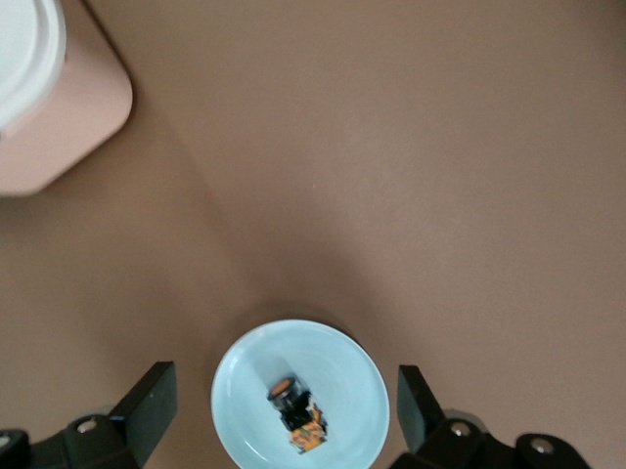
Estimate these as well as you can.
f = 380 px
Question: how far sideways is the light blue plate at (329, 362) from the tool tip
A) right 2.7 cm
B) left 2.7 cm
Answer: A)

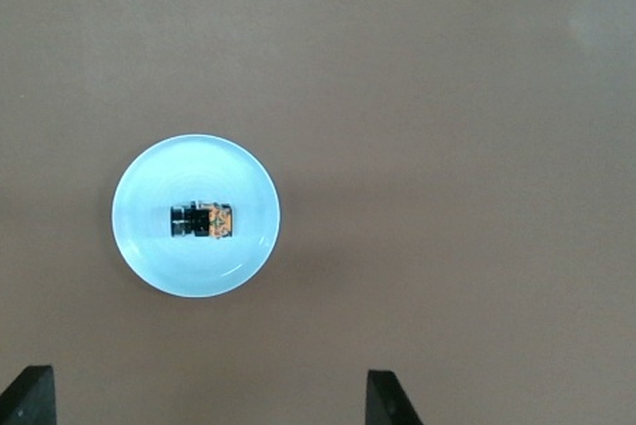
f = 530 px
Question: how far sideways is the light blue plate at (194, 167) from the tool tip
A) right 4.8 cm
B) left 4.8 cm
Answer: B)

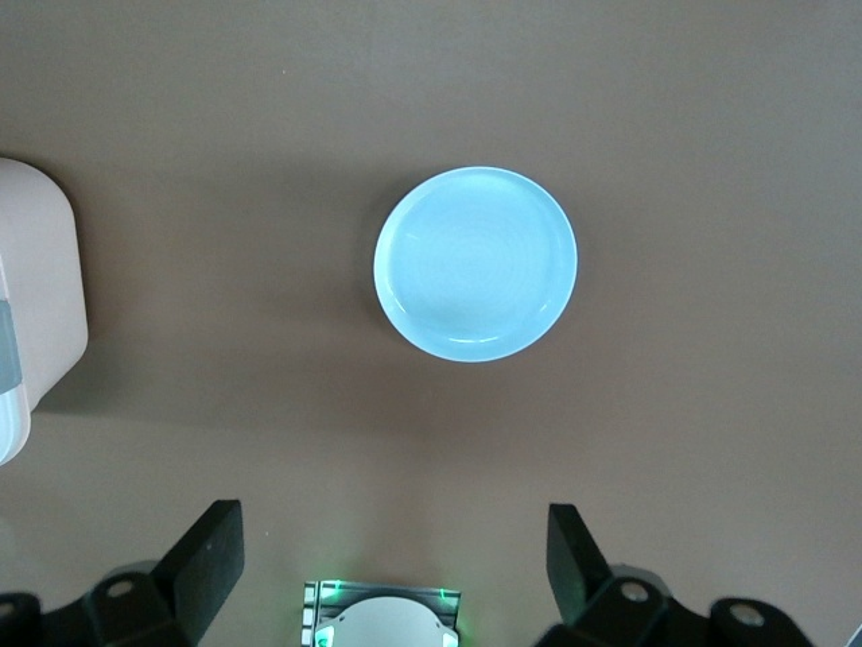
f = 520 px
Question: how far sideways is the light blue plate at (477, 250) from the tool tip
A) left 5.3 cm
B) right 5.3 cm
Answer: B)

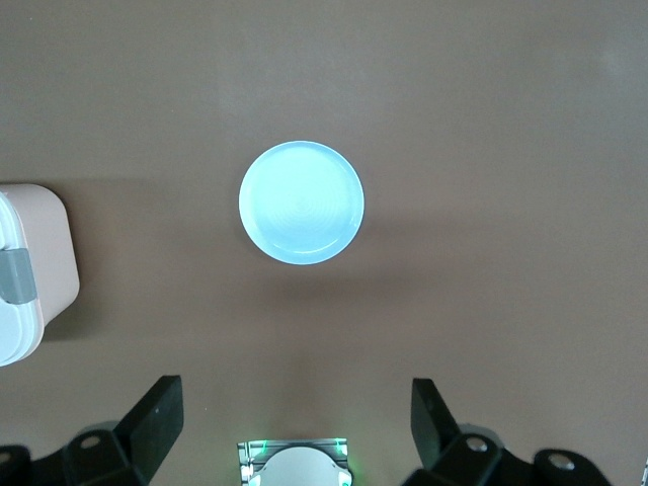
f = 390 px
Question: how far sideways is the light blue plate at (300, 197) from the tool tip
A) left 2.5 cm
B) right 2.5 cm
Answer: A)

